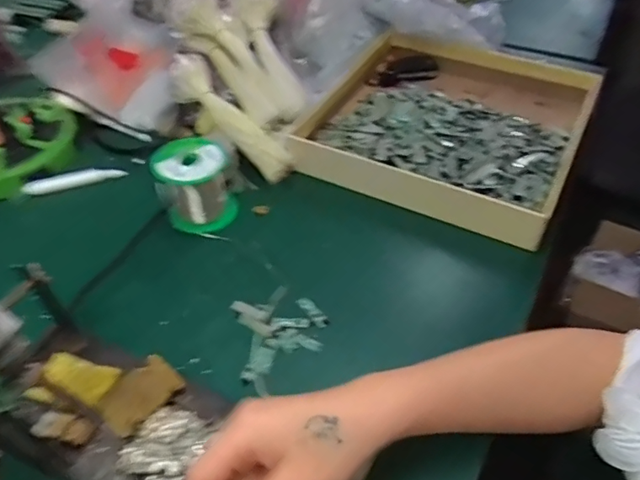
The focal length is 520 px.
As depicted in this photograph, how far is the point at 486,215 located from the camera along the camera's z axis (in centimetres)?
48.9

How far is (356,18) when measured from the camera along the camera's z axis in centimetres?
68.8

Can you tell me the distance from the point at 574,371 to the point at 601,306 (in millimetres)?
525

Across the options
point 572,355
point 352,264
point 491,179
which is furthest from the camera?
point 352,264

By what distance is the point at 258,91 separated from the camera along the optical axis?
2.019 feet

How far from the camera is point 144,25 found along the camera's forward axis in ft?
2.52

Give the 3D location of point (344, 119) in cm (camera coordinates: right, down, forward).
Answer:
(2.9, -14.6, 63.0)

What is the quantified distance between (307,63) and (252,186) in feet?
0.63

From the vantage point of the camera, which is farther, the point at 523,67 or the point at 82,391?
the point at 523,67

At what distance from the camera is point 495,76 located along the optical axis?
2.080 feet

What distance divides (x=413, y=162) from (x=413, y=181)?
34mm

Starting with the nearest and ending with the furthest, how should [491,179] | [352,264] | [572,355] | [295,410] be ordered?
1. [295,410]
2. [572,355]
3. [491,179]
4. [352,264]

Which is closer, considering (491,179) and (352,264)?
(491,179)

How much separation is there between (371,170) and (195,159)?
0.578ft

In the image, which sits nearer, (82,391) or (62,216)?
(82,391)

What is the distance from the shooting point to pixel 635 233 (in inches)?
33.73

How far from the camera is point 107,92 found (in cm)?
68.9

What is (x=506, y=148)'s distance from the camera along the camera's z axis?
0.52m

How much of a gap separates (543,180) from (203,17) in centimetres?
41.8

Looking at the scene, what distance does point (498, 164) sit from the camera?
508mm

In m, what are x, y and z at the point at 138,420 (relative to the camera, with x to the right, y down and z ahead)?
(-0.131, 0.131, 0.377)

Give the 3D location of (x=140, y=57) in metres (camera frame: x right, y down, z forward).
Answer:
(-0.240, -0.243, 0.694)

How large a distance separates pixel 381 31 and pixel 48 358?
51.9 centimetres
